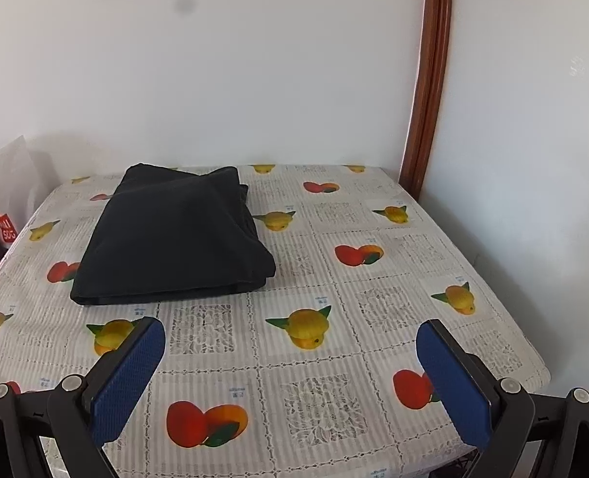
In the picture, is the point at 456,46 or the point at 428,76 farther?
the point at 428,76

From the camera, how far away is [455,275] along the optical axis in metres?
0.471

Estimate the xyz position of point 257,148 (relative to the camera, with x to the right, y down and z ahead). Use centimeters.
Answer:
(-9.5, -23.4, 74.9)

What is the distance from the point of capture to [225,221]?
0.412m

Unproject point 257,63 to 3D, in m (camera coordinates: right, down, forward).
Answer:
(-0.087, -0.417, 0.622)

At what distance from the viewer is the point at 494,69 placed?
477 millimetres

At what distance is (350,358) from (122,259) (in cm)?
32.7

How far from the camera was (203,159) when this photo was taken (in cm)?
73.3

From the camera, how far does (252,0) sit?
526mm

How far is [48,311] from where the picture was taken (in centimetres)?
32.8

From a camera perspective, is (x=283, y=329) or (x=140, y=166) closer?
(x=283, y=329)

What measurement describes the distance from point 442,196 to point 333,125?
0.354 metres

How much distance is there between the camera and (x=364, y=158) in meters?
0.822

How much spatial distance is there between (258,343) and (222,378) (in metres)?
0.064

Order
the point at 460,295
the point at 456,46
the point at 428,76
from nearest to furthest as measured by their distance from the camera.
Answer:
the point at 460,295
the point at 456,46
the point at 428,76

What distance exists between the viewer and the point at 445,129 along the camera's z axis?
0.694m

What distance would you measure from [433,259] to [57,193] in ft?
2.928

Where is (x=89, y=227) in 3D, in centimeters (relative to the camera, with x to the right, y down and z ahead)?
(-40.4, -2.3, 49.3)

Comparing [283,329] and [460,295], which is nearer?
[283,329]

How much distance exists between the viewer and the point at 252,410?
27.5 cm

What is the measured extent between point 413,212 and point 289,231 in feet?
0.958

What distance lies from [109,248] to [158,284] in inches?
4.10

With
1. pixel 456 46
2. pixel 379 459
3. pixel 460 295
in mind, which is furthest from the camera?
pixel 456 46
